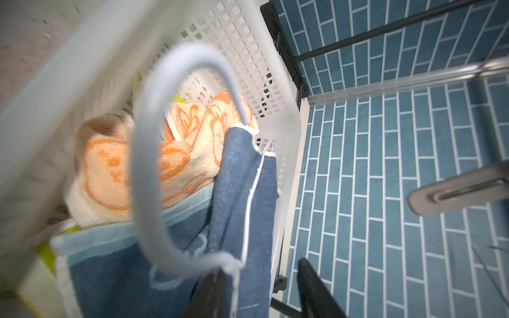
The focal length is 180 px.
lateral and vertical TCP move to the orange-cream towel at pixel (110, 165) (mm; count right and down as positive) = [-97, -36]
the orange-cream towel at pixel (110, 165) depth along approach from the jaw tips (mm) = 40
